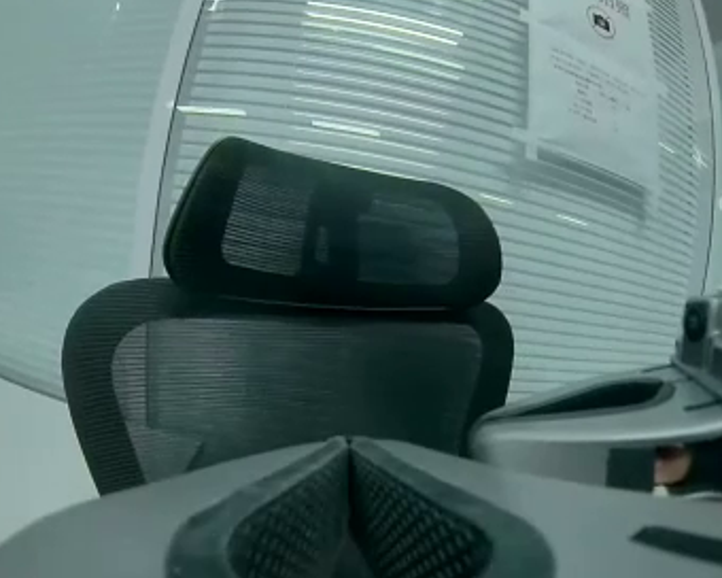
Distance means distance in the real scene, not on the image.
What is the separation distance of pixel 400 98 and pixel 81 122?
494 mm

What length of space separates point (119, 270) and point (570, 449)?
52.5cm

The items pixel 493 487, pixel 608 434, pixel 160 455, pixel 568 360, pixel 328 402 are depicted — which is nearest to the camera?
pixel 493 487

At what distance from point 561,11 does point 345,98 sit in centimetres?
41.6

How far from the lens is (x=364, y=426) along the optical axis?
34.3 cm

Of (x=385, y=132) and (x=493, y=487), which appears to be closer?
(x=493, y=487)

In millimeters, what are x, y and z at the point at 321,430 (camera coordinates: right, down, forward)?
(-40, 149, 320)

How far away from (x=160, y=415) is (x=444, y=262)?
32.4cm

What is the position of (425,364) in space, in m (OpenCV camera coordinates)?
(0.077, 0.090, 0.375)

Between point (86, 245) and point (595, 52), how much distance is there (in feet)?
2.902

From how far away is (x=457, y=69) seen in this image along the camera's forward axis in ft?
1.353

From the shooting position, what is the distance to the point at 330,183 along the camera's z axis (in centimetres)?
33.0

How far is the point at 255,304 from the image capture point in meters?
0.284

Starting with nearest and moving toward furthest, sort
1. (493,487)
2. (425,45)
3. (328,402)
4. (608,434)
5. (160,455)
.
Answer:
(493,487)
(608,434)
(160,455)
(328,402)
(425,45)

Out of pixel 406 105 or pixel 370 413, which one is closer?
pixel 370 413

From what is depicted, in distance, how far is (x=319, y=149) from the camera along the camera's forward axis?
416 mm

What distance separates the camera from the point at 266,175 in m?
0.281

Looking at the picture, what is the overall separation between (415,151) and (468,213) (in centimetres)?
13.9

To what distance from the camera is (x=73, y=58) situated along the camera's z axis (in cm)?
33.8

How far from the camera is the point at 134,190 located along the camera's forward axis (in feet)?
1.261

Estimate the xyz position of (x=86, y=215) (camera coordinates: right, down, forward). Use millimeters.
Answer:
(-413, -109, 380)

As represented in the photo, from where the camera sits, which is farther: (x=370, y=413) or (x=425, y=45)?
(x=425, y=45)

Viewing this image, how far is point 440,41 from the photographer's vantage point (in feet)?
1.322
